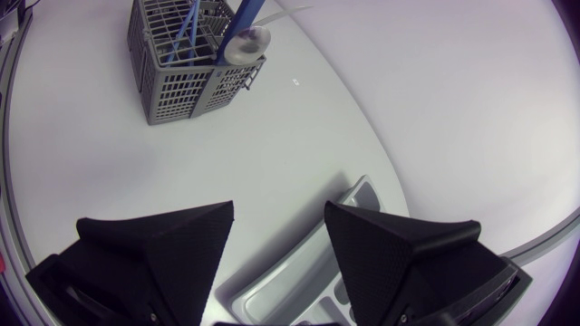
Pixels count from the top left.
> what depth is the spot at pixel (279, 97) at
0.432m.
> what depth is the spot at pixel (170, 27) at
0.178m.
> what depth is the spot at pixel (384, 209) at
0.405m.
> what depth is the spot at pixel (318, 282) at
0.276m.
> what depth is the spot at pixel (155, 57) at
0.157m.
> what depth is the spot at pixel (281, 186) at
0.341m.
